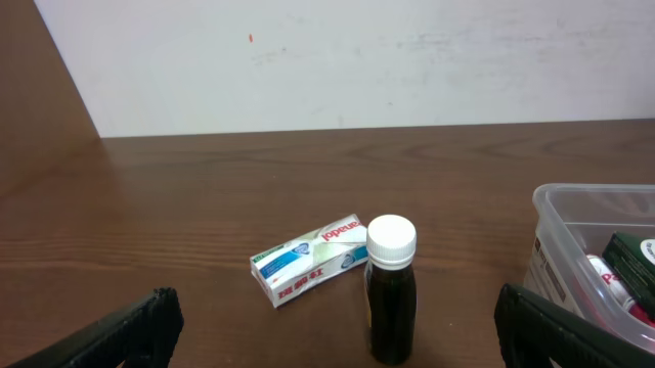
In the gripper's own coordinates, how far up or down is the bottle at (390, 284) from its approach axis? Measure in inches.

down by 2.7 in

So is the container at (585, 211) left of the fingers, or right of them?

right

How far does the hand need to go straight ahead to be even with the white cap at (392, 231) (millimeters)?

94 mm

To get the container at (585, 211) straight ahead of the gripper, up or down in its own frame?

down

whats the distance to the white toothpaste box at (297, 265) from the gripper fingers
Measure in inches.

7.8 in

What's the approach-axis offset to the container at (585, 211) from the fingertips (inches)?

5.6 in

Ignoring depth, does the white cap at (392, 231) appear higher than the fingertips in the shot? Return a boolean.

true

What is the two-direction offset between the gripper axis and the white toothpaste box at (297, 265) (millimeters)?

left by 28 mm, down by 117 mm

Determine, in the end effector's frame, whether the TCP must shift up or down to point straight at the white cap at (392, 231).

down

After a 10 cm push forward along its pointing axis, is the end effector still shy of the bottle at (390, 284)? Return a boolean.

false

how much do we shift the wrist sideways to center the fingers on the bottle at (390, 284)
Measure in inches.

right by 1.5 in

